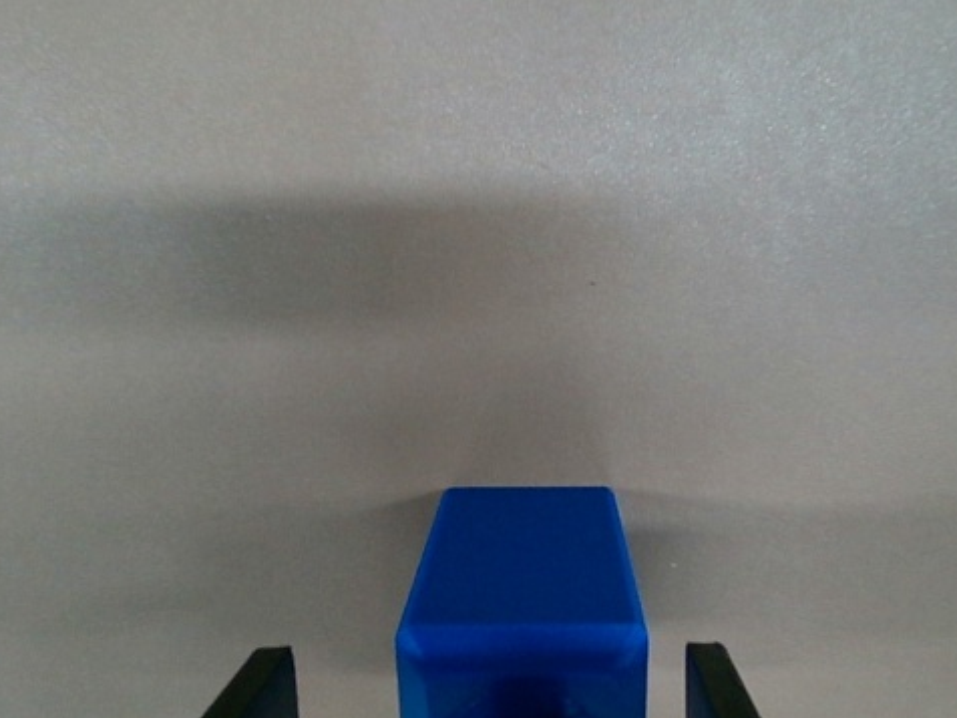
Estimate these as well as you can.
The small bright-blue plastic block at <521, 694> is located 16 mm from the end effector's fingertips.
